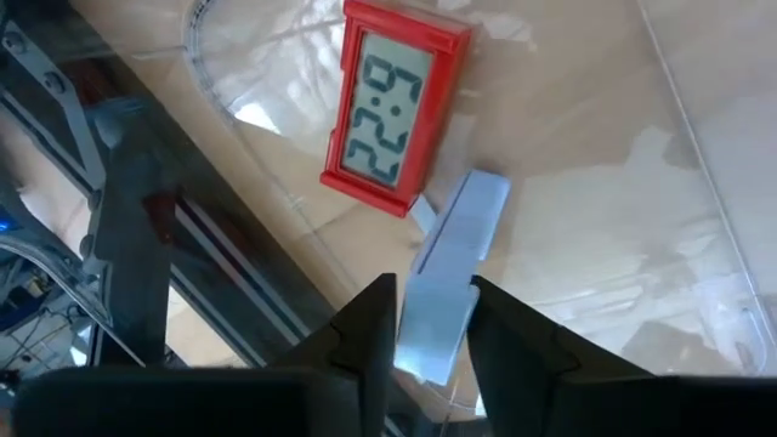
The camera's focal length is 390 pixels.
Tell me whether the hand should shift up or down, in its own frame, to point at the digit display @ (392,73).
up

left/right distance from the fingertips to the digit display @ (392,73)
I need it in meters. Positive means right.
-0.010

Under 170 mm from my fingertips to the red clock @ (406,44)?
yes

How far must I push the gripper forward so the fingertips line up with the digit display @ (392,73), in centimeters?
3.0

